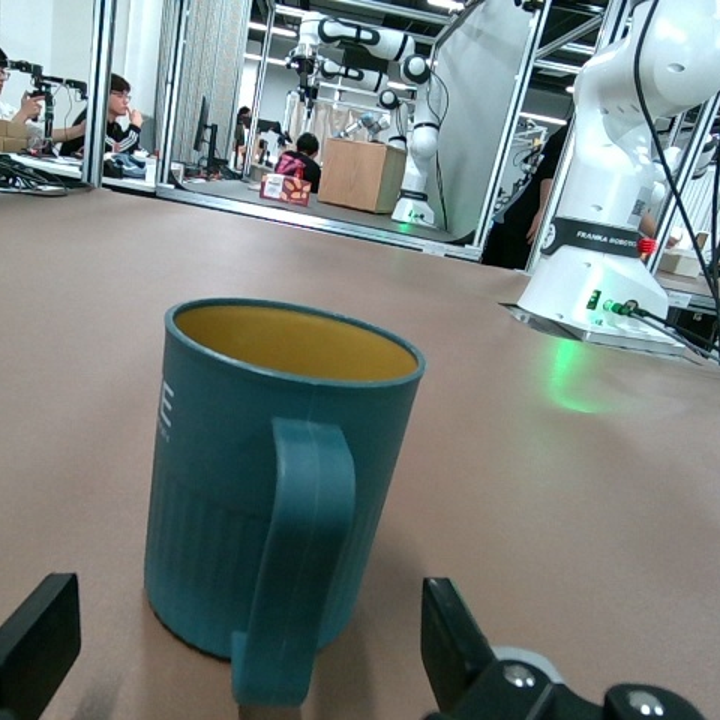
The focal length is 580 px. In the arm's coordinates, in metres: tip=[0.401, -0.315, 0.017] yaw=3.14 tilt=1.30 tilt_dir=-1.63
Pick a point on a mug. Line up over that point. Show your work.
Mug: at (287, 398)
Spot straight below the gripper: (253, 586)
Offset right in the picture ≈ 0.000 m
Offset up in the picture ≈ -0.001 m
Picture right, in the arm's axes = (cos(yaw), sin(yaw)) = (cos(3.14), sin(3.14)) = (-1.000, 0.002)
Picture up, in the arm's axes = (-sin(yaw), cos(yaw)) = (-0.002, -1.000)
Move = offset right · picture right + offset up · picture up = 0.000 · (-1.000, 0.002) + (-0.001) · (-0.002, -1.000) = (0.000, 0.001) m
Goal = tip + move = (0.401, -0.315) + (0.000, 0.001) = (0.401, -0.314) m
Distance to move = √(0.000² + 0.001²) = 0.001 m
Lined up already (within 0.02 m)? 0.001 < 0.02, so yes
